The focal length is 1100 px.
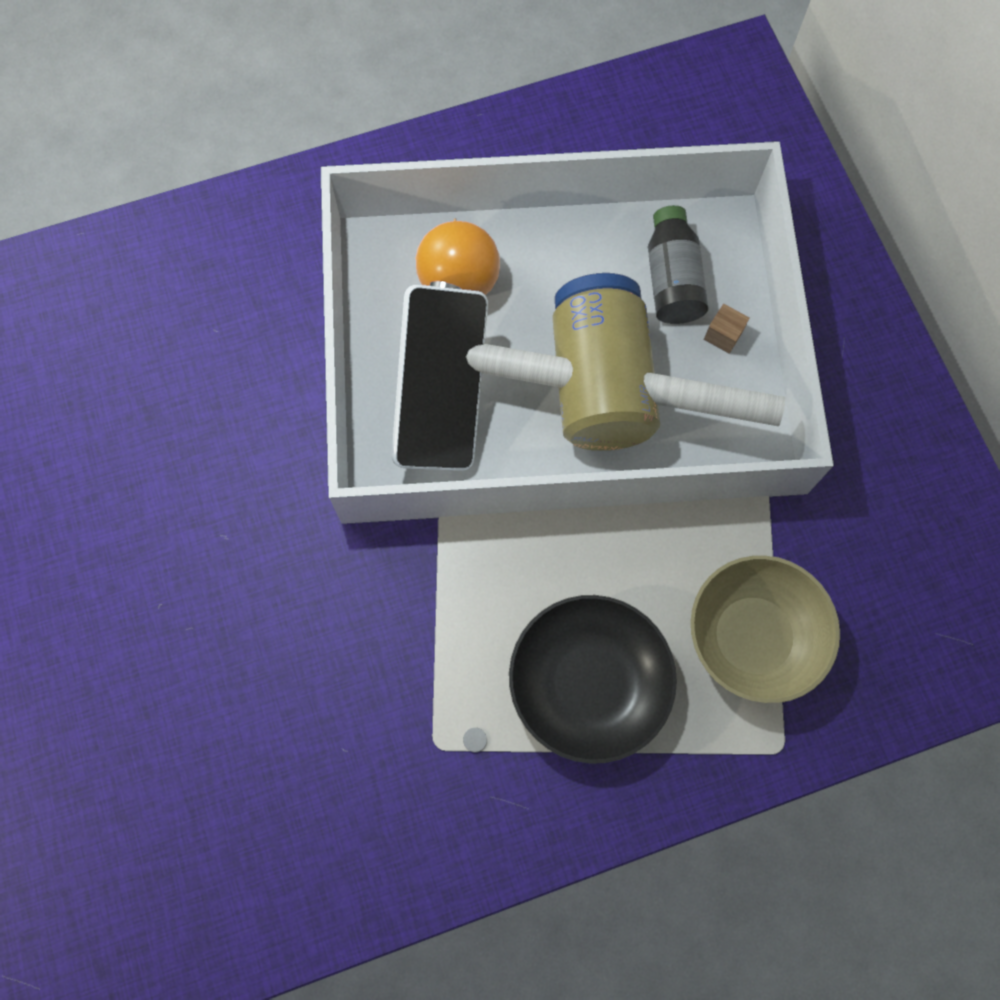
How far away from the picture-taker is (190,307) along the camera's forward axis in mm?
996

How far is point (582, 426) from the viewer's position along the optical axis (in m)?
0.892

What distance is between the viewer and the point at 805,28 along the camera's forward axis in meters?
1.148

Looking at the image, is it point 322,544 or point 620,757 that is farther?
point 322,544

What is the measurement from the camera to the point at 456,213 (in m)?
1.023

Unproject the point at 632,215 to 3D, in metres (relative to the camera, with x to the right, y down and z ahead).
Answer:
(0.123, -0.264, 1.023)

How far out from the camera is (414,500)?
0.888 m

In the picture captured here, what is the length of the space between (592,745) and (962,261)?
561mm

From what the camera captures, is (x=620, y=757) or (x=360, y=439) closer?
(x=620, y=757)

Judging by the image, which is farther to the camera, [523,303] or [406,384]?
[523,303]

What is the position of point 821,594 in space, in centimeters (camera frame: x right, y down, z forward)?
(25.8, 7.6, 88.3)

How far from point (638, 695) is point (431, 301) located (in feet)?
1.180

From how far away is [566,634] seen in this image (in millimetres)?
902

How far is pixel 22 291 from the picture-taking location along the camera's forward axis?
39.34 inches

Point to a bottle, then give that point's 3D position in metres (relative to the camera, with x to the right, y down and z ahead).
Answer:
(676, 268), at (0.153, -0.201, 0.956)

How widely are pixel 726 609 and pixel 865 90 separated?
0.544 m

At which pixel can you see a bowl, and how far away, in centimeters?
(592, 679), 89.4 centimeters

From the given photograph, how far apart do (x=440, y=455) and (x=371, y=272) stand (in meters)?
0.201

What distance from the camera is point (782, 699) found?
0.855 m
